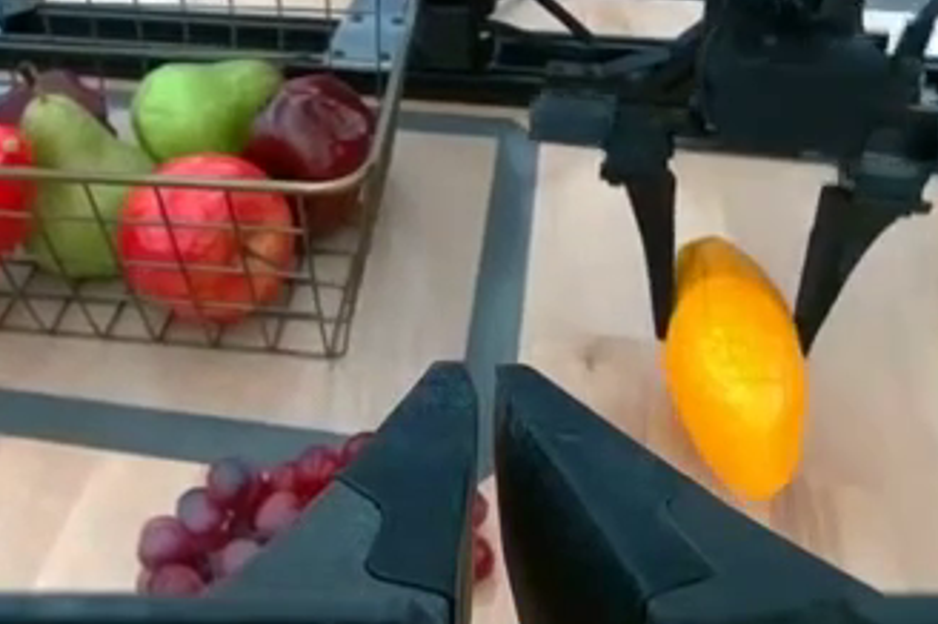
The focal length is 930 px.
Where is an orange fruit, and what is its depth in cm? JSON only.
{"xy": [733, 359], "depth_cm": 36.4}
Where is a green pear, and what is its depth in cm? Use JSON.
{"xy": [198, 101], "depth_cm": 49.5}
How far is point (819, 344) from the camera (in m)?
0.44
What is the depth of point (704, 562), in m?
0.06
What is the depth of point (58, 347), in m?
0.45
